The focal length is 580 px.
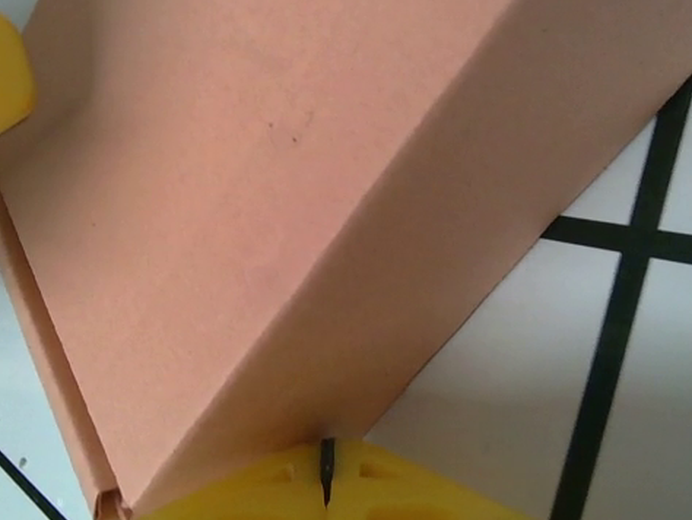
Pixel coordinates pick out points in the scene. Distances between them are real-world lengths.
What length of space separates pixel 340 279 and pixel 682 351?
0.05 metres

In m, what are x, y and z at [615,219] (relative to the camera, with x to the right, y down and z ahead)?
(0.039, -0.006, 0.085)

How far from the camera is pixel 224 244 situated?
0.239 ft

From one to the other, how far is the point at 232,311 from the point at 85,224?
0.136ft

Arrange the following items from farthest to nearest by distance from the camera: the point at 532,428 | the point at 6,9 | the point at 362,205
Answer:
the point at 6,9, the point at 532,428, the point at 362,205

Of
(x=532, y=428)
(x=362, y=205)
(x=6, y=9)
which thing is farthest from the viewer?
(x=6, y=9)

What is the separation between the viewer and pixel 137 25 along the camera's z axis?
0.304 feet

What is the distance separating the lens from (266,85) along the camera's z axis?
0.238 feet

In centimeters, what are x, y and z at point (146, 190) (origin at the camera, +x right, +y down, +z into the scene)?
(-3.0, -1.0, 8.5)

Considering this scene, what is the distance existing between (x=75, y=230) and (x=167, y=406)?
0.134ft

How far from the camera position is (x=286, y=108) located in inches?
2.74

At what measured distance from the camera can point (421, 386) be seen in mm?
97

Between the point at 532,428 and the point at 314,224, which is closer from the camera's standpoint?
the point at 314,224

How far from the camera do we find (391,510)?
0.07 metres

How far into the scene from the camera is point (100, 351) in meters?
0.09

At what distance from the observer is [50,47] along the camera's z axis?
115 millimetres

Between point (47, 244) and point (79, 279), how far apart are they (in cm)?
1.5

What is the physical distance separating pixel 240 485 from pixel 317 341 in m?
0.02

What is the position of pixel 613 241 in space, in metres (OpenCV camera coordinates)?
(0.038, -0.003, 0.084)

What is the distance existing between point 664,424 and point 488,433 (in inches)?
0.95

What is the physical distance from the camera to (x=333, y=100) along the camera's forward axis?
6.5 cm

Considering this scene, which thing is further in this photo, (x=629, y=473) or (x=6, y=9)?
(x=6, y=9)
